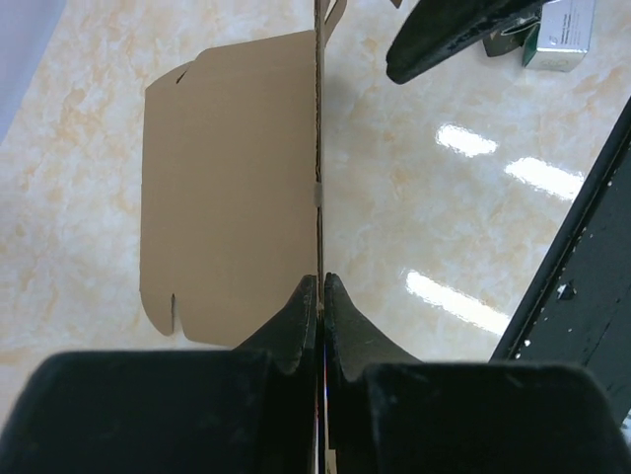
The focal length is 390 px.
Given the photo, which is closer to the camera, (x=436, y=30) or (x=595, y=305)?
(x=436, y=30)

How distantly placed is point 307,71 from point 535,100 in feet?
0.831

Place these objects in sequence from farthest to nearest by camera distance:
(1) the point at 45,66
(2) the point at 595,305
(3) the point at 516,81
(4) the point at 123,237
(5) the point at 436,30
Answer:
(1) the point at 45,66
(4) the point at 123,237
(3) the point at 516,81
(2) the point at 595,305
(5) the point at 436,30

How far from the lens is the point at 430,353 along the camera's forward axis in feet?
1.388

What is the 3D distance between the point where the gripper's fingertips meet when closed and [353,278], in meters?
0.297

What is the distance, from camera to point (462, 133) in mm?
427

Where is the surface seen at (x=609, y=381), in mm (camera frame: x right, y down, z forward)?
(290, 144, 382)

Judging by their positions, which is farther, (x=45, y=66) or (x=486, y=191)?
(x=45, y=66)

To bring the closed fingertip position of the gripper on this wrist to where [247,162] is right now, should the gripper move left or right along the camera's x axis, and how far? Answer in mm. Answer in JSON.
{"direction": "left", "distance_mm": 85}

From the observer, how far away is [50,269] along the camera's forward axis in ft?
1.704

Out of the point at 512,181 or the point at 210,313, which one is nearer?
the point at 512,181

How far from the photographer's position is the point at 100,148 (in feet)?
1.684

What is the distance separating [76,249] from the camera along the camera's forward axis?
0.513 m

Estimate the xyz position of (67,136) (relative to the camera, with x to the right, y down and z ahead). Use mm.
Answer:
(-348, -139, 524)

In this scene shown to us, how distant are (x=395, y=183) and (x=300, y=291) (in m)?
0.336

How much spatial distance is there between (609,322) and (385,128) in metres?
0.308

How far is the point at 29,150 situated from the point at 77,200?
0.110 meters

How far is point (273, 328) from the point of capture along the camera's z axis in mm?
94

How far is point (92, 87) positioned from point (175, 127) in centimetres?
15.3

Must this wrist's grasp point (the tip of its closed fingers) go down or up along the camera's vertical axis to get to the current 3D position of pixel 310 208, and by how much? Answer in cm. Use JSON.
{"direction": "up", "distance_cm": 5.1}

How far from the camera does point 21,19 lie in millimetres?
515

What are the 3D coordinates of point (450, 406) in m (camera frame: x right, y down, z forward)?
(0.011, 0.014, 0.031)

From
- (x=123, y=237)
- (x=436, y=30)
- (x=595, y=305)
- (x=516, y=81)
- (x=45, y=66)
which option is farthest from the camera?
(x=45, y=66)

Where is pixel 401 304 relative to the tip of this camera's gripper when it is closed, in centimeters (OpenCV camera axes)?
(9.0, 5.6, 28.2)

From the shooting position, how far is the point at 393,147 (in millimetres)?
441

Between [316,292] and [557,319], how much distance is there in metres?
0.375

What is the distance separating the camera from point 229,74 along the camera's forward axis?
0.464 metres
